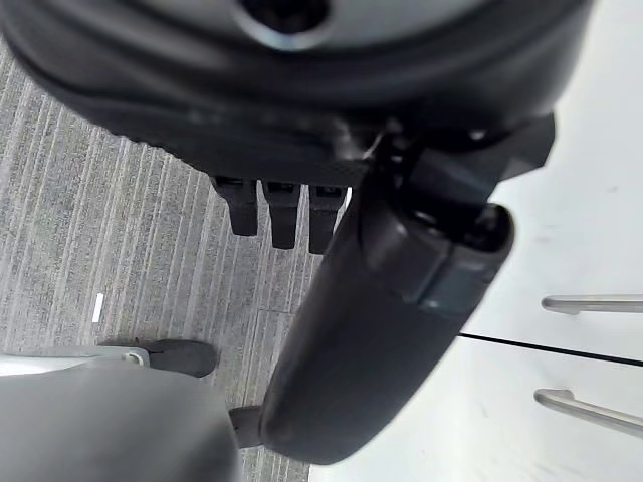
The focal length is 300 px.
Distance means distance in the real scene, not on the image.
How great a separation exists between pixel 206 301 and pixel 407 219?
59.4 cm

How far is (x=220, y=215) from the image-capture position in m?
0.59

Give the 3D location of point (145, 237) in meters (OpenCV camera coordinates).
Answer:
(-0.334, -0.025, 0.545)

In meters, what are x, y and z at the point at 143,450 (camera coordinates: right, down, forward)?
(-0.091, 0.095, 0.146)

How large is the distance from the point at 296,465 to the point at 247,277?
405 millimetres

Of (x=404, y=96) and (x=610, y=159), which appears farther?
(x=610, y=159)

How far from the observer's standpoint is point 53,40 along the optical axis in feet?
0.14

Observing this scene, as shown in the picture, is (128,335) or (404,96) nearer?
(404,96)

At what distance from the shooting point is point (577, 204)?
0.724ft

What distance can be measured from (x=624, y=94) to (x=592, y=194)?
0.219 feet

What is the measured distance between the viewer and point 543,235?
0.24 meters

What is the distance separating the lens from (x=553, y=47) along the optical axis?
0.04 meters

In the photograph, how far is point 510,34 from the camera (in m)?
0.04

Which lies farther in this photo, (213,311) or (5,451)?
(213,311)

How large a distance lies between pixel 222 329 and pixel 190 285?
104 mm

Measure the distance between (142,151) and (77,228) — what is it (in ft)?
0.56

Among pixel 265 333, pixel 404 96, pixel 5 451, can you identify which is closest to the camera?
pixel 404 96

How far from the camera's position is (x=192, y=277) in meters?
0.57

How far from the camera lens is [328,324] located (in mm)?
62

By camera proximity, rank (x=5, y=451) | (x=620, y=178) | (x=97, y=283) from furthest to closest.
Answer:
(x=97, y=283)
(x=620, y=178)
(x=5, y=451)

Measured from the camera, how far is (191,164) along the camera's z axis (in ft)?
0.25

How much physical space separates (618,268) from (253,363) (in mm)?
578

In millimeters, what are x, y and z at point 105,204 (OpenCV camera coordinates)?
(-391, -82, 528)
